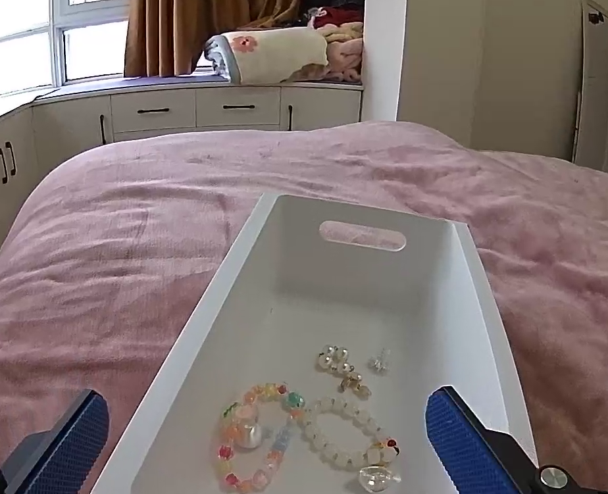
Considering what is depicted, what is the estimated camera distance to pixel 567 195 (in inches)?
31.67

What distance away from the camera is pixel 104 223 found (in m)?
0.47

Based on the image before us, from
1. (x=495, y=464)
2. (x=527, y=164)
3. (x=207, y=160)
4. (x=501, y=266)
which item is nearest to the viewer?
(x=495, y=464)

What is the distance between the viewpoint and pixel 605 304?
37.6 centimetres

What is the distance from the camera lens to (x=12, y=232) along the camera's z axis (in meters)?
0.49

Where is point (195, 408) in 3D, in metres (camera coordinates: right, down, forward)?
(-0.055, 0.082, 0.190)

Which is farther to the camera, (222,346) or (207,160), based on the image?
(207,160)

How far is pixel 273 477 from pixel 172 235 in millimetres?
309

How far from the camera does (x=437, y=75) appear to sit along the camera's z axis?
141.6 centimetres

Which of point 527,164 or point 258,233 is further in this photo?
point 527,164

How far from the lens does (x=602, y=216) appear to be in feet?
2.40

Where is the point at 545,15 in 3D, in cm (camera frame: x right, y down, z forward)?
(122.8, -117.0, 150.5)

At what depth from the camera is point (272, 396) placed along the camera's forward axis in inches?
11.00

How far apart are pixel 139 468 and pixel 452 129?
167.5 centimetres

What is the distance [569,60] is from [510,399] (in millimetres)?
2262

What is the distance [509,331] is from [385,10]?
4.859 ft

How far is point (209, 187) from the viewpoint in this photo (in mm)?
571

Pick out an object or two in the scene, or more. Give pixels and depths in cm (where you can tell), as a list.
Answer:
- white bead bracelet (342,436)
- multicoloured bead bracelet (257,441)
- white plastic bin (482,300): 24.6 cm
